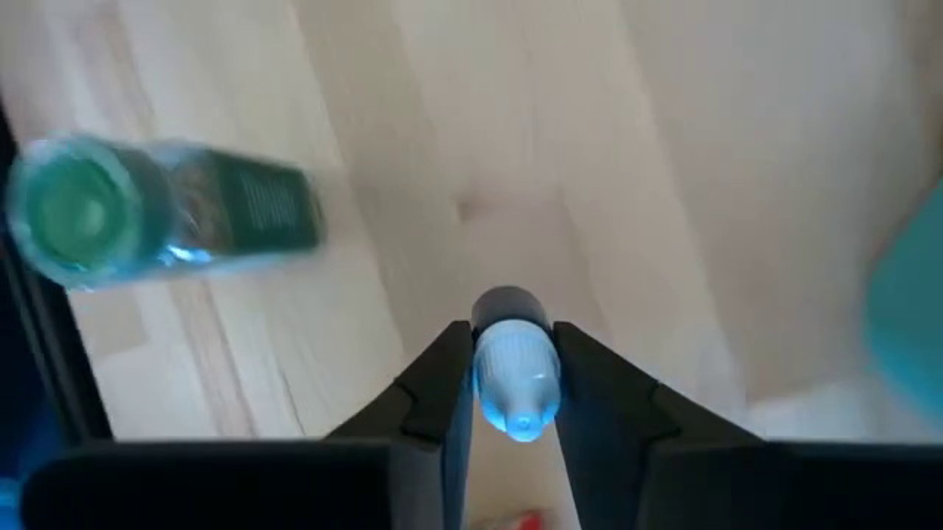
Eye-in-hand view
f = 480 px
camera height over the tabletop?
About 219 millimetres
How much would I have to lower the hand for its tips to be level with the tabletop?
About 112 millimetres
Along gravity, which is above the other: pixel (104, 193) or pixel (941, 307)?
Pixel (104, 193)
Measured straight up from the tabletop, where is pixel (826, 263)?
About 0 millimetres
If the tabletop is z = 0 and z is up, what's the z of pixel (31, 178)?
About 109 millimetres
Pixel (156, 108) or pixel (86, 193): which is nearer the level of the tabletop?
Pixel (156, 108)
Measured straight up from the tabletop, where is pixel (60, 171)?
About 108 millimetres
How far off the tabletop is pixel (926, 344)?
About 48 millimetres
